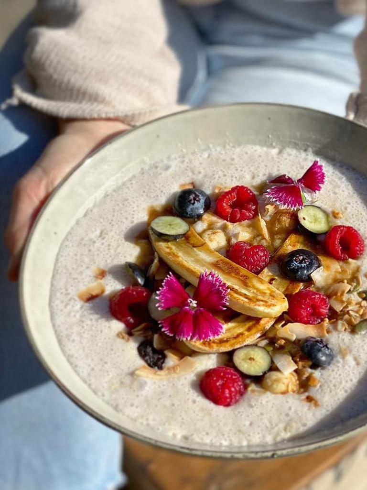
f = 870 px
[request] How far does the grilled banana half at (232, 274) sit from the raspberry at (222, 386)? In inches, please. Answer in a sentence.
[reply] The grilled banana half at (232, 274) lies at a distance from the raspberry at (222, 386) of about 2.0 in.
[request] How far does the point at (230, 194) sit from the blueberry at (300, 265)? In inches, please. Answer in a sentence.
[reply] The point at (230, 194) lies at a distance from the blueberry at (300, 265) of about 2.2 in.
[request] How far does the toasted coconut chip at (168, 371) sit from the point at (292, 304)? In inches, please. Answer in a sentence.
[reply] The toasted coconut chip at (168, 371) lies at a distance from the point at (292, 304) of about 2.4 in.
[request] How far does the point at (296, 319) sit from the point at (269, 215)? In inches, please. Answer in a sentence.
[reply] The point at (296, 319) lies at a distance from the point at (269, 215) of about 2.3 in.
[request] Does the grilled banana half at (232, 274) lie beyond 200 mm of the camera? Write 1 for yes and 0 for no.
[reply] 1
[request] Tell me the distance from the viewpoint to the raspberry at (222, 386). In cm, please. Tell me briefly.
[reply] The raspberry at (222, 386) is at a depth of 36.2 cm.
